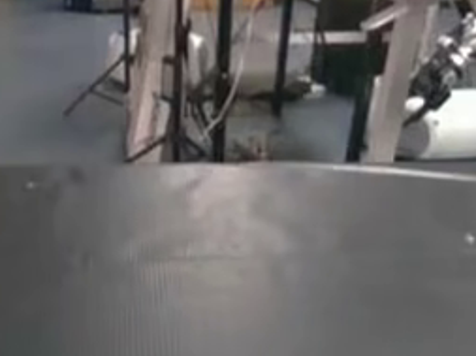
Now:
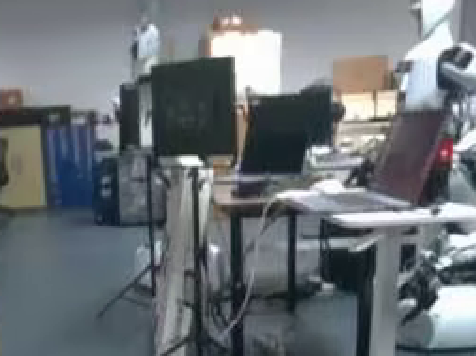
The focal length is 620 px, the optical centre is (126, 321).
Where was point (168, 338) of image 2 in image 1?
[141, 137]
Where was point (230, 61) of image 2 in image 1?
out of view
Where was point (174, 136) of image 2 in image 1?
out of view
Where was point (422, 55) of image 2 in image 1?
out of view
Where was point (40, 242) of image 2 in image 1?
[1, 27]
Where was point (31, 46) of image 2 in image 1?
out of view
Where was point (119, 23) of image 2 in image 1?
out of view
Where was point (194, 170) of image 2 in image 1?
out of view
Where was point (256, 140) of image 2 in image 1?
out of view
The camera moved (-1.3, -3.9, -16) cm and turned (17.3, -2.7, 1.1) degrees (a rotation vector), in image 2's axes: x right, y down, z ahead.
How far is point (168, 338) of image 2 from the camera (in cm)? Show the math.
In image 1: (141, 137)
Lens distortion: small
Corrected for the turn = (141, 137) rotated by (-17.3, 2.7, -1.1) degrees = (168, 329)
Disparity in y = 329 − 338 = -9 px, too small to triangulate
Depth ≈ 268.2 cm
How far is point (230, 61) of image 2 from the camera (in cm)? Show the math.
In image 1: out of view, so can't triangulate
Depth ≈ 202.6 cm
